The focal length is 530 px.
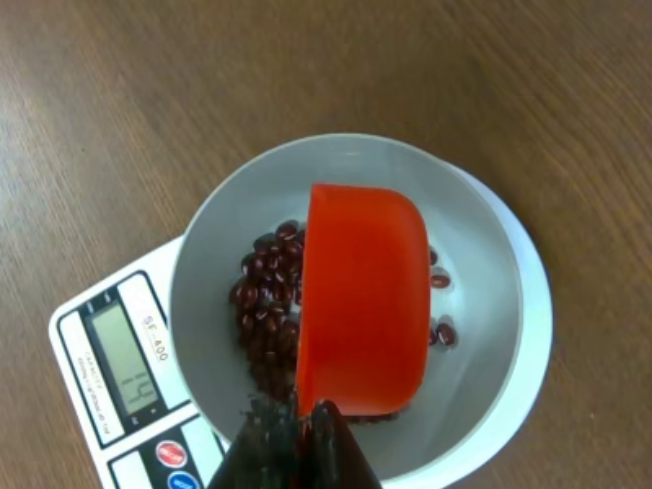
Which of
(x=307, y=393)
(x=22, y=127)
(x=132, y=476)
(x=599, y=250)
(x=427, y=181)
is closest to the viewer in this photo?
(x=307, y=393)

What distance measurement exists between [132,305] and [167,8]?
18.2cm

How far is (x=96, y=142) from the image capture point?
29.5 centimetres

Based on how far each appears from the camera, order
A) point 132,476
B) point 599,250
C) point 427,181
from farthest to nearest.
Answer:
point 599,250 > point 132,476 > point 427,181

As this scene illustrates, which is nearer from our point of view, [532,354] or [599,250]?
[532,354]

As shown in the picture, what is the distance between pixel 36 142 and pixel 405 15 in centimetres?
22.4

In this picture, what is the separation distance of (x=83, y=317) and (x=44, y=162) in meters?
0.102

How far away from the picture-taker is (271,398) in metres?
0.209

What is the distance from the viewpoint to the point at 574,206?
26.5 cm

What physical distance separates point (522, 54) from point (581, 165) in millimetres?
68

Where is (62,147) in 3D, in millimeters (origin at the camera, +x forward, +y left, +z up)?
(297, 152, 56)

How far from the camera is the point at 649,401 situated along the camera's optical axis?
243 mm

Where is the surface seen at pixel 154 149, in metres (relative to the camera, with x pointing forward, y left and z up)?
(0.291, 0.096, 0.053)

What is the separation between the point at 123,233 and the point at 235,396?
0.133 m

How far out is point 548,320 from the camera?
0.219 m

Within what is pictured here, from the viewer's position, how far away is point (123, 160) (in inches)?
11.47

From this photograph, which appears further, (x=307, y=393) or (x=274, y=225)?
(x=274, y=225)

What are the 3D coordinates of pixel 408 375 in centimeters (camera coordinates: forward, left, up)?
(11.3, -1.7, -2.8)

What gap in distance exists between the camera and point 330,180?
0.207m

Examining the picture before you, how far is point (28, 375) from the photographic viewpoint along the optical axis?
10.62 inches

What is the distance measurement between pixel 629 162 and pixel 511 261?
0.136 metres

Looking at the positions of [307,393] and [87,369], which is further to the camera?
[87,369]

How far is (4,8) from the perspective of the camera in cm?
32.2
